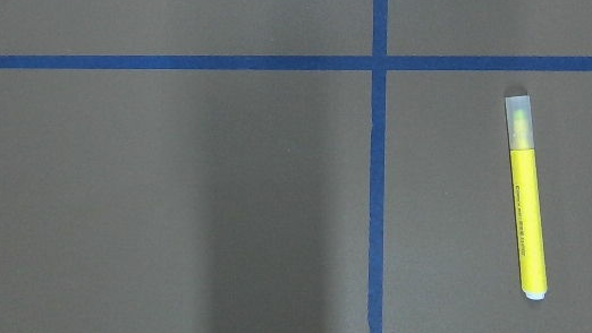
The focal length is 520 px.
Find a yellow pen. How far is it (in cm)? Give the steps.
Position in the image: (530, 246)
Edge pixels: (517, 97), (535, 299)
Size in pixels = √((535 - 517)² + (299 - 97)²) = 203 px
Real size ≈ 13.3 cm
Depth = focal length · real size / size in pixels = 520 · 13.3 / 203 = 34.1 cm
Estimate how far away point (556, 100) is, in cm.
35.6
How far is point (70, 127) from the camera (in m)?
0.389
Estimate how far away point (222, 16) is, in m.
0.380
